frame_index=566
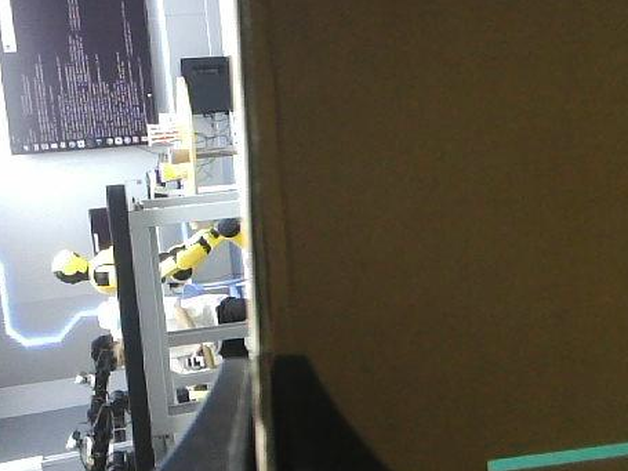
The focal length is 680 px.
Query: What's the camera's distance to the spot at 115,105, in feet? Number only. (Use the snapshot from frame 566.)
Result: 15.7
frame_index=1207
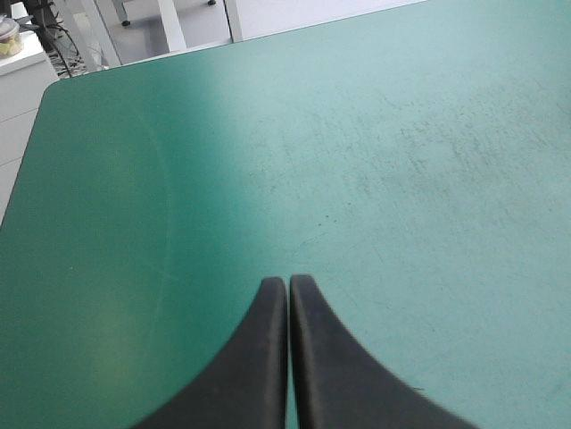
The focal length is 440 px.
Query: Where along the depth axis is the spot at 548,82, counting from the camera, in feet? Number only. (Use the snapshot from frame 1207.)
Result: 1.9
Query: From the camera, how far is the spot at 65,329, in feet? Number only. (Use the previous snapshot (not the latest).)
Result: 16.3
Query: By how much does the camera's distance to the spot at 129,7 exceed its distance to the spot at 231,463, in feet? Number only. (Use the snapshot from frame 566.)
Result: 15.1
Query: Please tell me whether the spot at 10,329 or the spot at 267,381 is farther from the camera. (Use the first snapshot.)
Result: spot at 10,329
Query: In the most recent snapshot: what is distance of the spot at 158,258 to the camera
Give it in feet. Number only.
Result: 1.5
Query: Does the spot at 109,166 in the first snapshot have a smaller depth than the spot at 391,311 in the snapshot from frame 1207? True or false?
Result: False.
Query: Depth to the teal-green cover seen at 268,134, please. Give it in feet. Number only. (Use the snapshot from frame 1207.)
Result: 1.9
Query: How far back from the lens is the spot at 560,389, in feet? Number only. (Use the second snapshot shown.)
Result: 1.1
